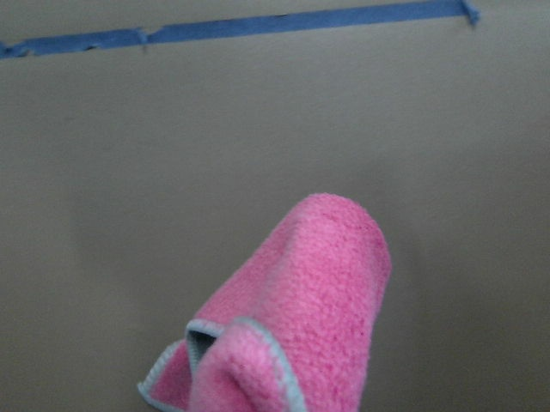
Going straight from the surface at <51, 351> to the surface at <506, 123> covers 11.2 in.
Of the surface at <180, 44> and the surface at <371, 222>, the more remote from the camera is the surface at <180, 44>.
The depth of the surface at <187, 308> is 8.8 in.
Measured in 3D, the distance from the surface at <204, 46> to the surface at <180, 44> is 0.5 in.
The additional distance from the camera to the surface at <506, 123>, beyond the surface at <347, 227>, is 2.2 in.
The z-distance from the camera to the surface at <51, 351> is 8.8 in.
